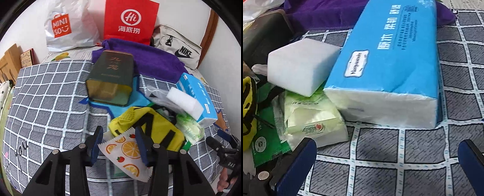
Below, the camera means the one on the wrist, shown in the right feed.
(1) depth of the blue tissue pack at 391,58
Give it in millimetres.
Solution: ~126 mm
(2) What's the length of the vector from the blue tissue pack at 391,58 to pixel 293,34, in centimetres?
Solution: ~24.4 cm
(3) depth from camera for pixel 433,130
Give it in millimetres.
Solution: ~144 mm
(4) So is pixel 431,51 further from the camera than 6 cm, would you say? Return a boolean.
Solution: true
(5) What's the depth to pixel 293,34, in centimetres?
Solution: ~29.1 cm
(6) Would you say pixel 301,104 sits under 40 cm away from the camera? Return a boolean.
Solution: true
